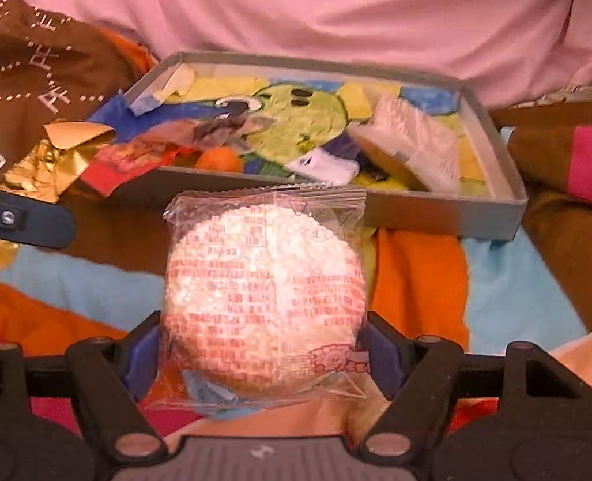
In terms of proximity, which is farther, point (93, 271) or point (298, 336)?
point (93, 271)

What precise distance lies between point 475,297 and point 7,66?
46.1cm

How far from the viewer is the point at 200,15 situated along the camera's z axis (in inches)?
18.23

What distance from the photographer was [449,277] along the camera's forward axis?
0.262 meters

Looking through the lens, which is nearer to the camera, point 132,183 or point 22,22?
point 132,183

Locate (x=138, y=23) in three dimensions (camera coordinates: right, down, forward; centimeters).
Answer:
(-19.4, -26.9, 45.8)

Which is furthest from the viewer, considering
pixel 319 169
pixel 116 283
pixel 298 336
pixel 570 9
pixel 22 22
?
pixel 570 9

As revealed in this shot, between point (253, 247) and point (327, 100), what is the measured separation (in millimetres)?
354

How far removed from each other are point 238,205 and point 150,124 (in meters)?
0.297

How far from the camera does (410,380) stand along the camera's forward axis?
0.079m

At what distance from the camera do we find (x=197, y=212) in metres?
0.144

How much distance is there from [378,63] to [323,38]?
0.070 m

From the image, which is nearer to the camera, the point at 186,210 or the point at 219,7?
the point at 186,210

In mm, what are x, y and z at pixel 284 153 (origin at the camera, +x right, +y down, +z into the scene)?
(-10, -75, 366)

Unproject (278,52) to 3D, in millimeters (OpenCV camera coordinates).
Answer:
(-18, -223, 474)

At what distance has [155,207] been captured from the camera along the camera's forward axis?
32.0 centimetres

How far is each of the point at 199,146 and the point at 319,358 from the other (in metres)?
0.229

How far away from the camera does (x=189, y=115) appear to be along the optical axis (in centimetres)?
41.9

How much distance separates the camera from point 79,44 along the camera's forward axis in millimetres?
376

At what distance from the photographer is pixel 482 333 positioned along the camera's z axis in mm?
235

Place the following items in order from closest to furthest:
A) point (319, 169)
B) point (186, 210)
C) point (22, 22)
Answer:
1. point (186, 210)
2. point (319, 169)
3. point (22, 22)

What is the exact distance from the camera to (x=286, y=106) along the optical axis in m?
0.438

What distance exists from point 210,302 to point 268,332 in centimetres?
2.0
